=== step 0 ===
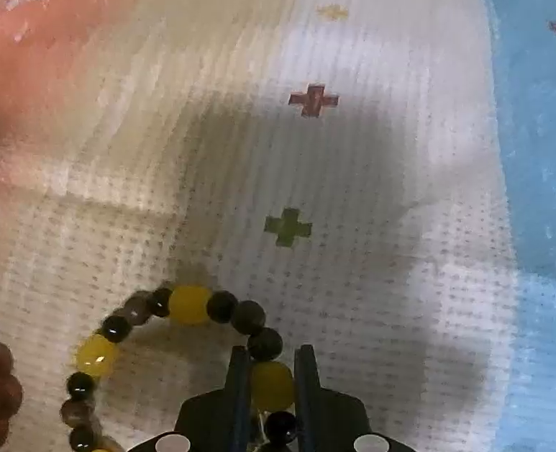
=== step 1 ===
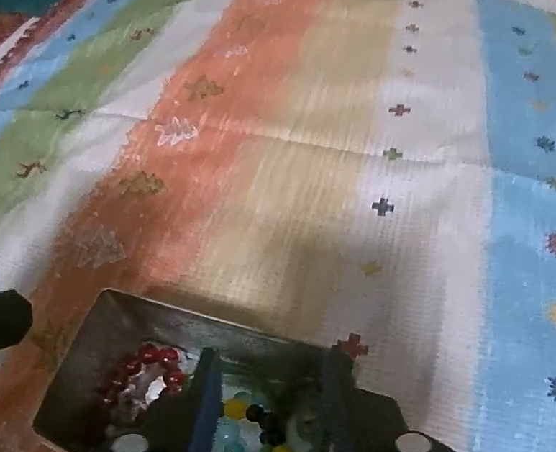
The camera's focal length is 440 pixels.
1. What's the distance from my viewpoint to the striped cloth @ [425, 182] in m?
0.330
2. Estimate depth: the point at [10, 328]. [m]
0.115
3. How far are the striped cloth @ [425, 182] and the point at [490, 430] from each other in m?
0.189
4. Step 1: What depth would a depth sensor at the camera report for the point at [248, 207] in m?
0.329
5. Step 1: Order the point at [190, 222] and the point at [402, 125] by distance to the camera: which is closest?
point at [190, 222]
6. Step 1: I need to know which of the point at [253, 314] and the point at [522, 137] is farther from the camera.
point at [522, 137]
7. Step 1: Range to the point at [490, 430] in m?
0.214
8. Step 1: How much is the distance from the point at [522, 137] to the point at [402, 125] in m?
0.115
